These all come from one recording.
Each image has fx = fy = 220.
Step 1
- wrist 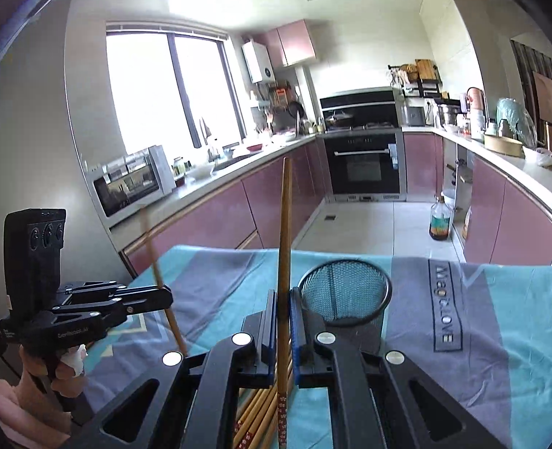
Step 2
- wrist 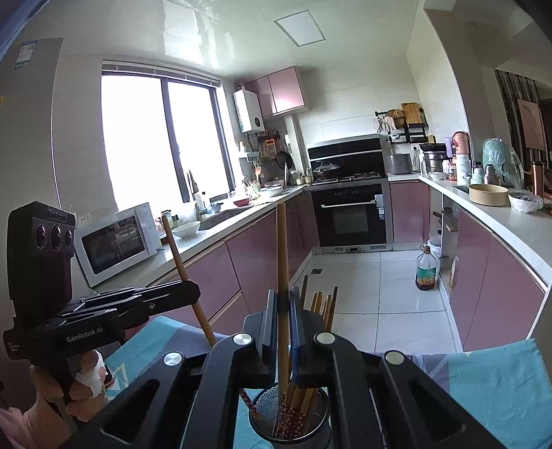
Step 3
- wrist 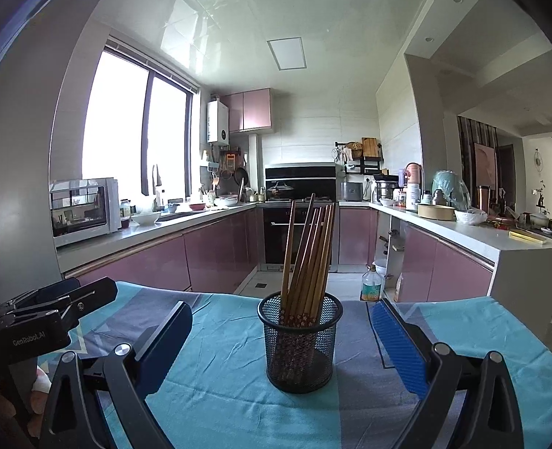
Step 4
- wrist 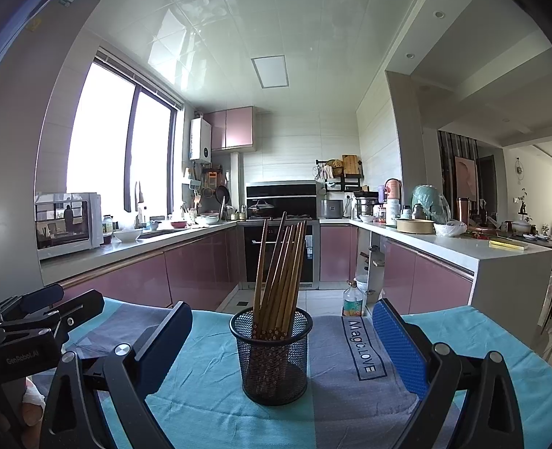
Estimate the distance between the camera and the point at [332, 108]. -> About 276.2 cm.
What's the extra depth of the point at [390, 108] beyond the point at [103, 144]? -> About 35.9 cm.
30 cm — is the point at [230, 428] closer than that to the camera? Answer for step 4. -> Yes.
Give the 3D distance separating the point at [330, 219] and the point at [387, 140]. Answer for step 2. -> About 124.1 cm.
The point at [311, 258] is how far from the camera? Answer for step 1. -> About 39.5 cm.
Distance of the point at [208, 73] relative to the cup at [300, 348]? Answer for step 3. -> About 267.4 cm.
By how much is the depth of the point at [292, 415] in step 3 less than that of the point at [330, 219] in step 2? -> 222.9 cm.
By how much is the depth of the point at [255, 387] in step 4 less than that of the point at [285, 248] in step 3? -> 233.7 cm.
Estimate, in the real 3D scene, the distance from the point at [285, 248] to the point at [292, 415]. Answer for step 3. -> About 237.4 cm.
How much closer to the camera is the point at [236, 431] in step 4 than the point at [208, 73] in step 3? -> 184.4 cm.
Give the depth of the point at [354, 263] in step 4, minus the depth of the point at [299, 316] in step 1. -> 229.0 cm.
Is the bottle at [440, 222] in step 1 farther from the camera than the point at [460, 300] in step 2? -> Yes.
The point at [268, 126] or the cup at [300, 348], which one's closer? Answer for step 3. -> The cup at [300, 348].
